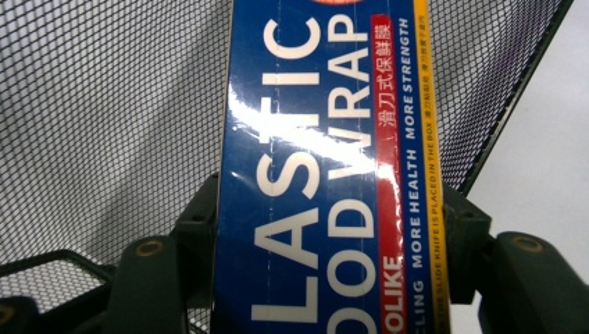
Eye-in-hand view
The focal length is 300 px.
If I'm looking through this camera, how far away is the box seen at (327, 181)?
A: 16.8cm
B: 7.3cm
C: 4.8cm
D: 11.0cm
B: 7.3cm

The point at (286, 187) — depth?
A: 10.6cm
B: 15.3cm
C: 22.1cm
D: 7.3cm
D: 7.3cm

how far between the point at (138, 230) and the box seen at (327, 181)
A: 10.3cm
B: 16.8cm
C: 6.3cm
B: 16.8cm

